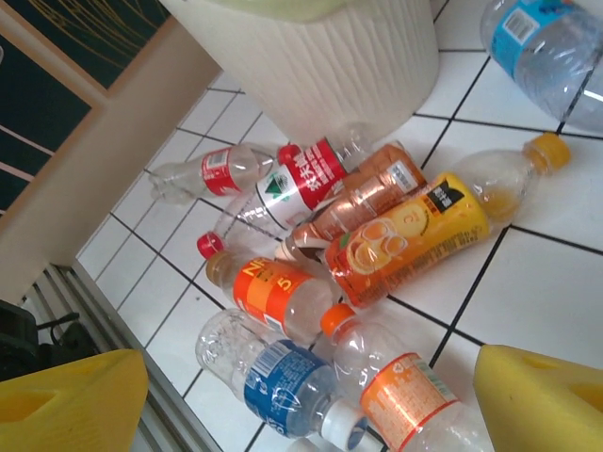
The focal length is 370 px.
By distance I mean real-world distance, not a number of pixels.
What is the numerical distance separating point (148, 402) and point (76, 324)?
0.208 m

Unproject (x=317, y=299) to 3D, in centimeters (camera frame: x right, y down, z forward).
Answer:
(1.4, 6.0, 32.2)

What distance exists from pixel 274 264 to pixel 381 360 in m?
0.137

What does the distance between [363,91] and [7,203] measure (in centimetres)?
62.4

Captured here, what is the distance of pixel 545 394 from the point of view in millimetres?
67

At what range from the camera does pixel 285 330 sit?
1.011ft

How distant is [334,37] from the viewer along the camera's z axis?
317 millimetres

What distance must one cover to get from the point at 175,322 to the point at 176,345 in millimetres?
30

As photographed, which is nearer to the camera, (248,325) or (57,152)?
(248,325)

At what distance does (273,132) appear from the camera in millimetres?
541

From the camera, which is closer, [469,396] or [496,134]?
[469,396]

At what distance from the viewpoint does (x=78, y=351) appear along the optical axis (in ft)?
1.568

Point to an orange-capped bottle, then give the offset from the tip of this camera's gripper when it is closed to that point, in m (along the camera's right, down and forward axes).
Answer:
(396, 386), offset (0.059, 0.066, 0.144)

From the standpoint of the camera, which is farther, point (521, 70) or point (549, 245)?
point (521, 70)

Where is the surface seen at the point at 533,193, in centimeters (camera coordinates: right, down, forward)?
(19.2, -3.0, 30.5)

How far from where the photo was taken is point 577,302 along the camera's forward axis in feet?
0.851

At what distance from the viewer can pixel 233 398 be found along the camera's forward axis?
36.0 cm

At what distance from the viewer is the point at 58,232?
0.693 metres
